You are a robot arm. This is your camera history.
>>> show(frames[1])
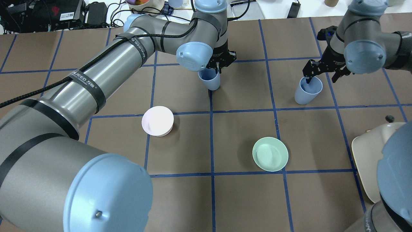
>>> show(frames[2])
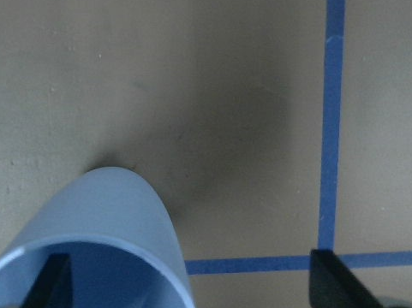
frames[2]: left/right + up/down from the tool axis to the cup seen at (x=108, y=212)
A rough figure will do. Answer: 0.03 m left; 0.02 m up.
